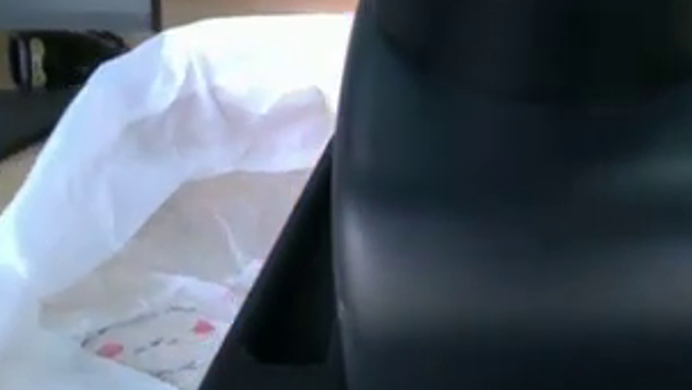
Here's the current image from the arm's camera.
how far away is the surface at [257, 205] from the camera in this shot
About 519 millimeters
how far away is the surface at [179, 72] from the camera in this shot
About 497 millimeters
how far away is the surface at [622, 276] from the camera in this shot
About 56 millimeters
how far away is the surface at [195, 65] from the camera in this shot
About 498 millimeters
how far away is the surface at [521, 47] from the camera in this shot
About 60 millimeters
how far away is the surface at [79, 258] from the camera in this shot
About 430 millimeters
